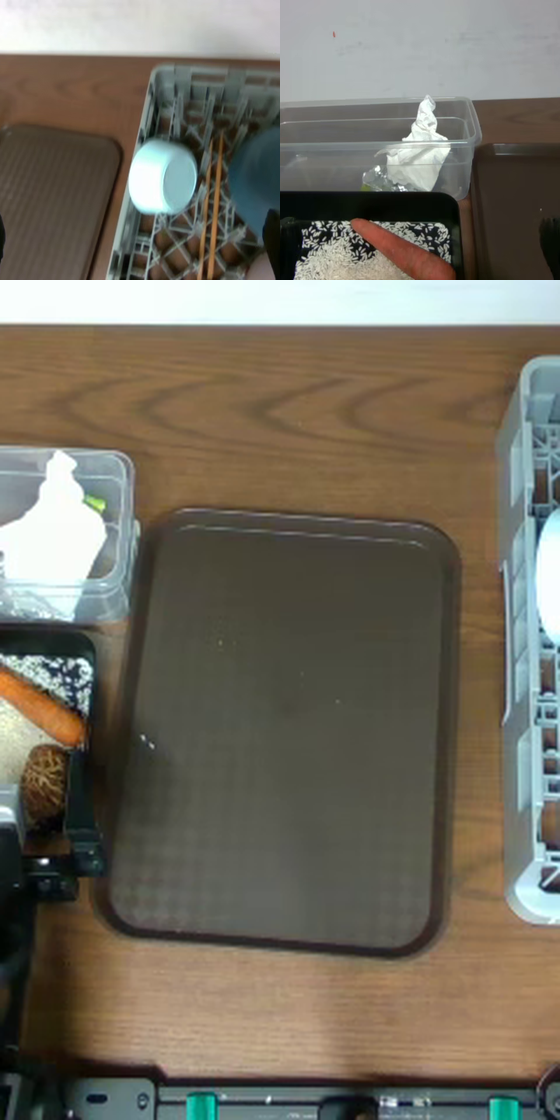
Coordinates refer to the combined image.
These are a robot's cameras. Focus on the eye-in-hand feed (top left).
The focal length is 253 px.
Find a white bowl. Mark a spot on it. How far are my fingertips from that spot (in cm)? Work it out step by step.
Where the fingertips would meet: pixel (134, 231), depth ≈ 9.5 cm
White bowl: pixel (162, 175), depth ≈ 34.8 cm
Ahead = object depth − fingertip depth = 34.8 − 9.5 = 25.3 cm
Right of the fingertips ≈ 3.8 cm
Down from the fingertips ≈ 1.6 cm
Distance = √(ahead² + right² + down²) = √(25.3² + 3.8² + 1.6²) = 25.6 cm
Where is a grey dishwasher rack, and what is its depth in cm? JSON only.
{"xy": [181, 84], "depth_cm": 49.4}
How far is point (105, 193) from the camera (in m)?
0.47
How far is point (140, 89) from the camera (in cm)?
57.8
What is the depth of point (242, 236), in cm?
39.2
